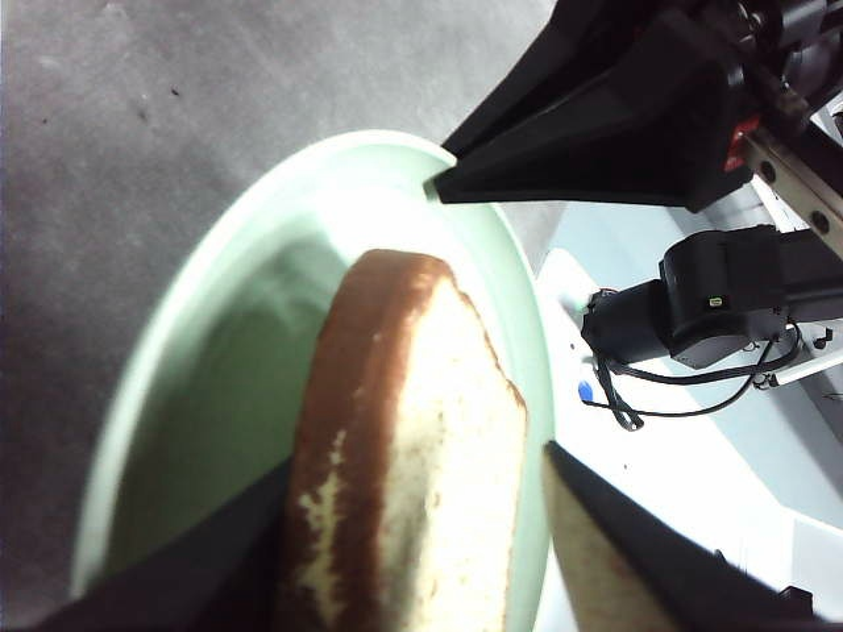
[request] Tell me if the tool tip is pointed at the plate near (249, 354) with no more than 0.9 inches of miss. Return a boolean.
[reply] false
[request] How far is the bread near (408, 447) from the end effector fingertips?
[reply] It measures 0.031 meters.
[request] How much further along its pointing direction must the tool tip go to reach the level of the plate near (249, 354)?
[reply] Approximately 0.019 meters.
